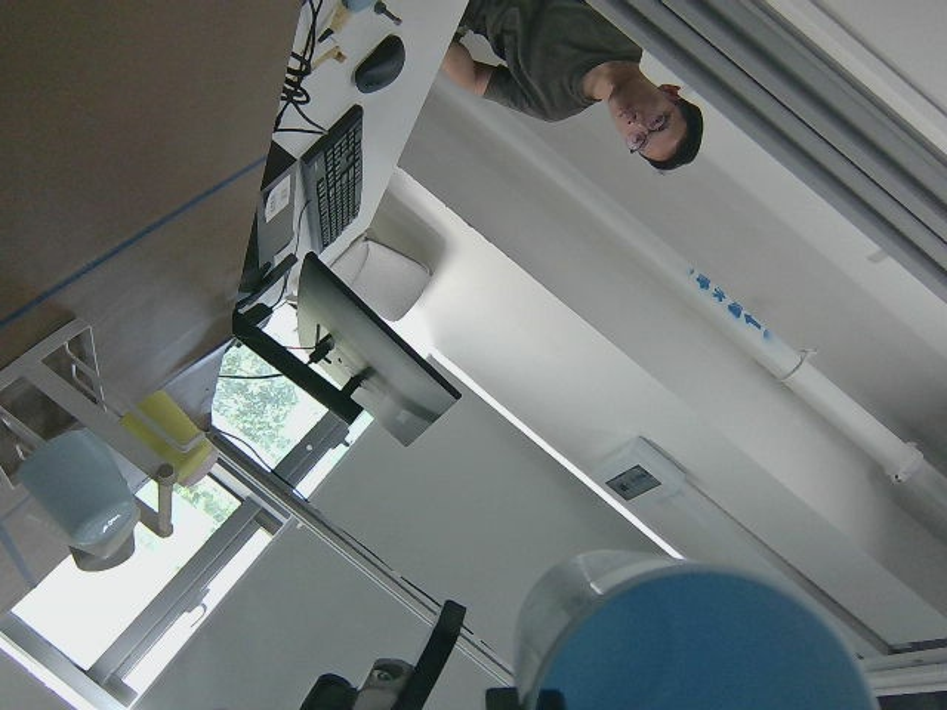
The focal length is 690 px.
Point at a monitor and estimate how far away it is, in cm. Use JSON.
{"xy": [386, 377], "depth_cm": 115.7}
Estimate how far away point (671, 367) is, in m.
2.434
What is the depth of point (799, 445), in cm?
249.4
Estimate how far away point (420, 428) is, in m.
1.258
